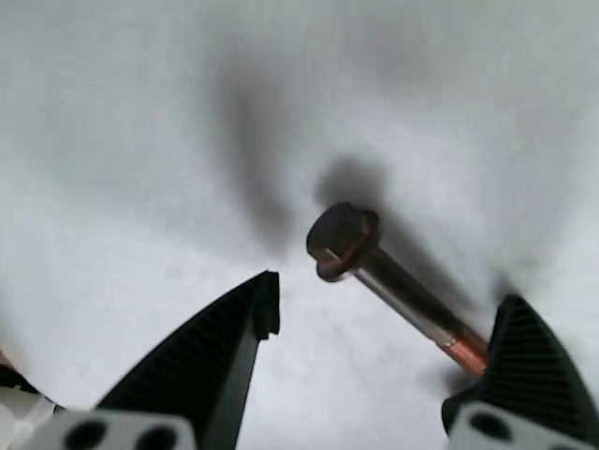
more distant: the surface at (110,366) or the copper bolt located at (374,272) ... The surface at (110,366)
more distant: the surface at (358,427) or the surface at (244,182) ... The surface at (358,427)
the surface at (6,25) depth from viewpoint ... 10.4 centimeters
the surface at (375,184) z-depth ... 10.1 centimeters
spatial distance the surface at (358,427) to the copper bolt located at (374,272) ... 7.9 centimeters
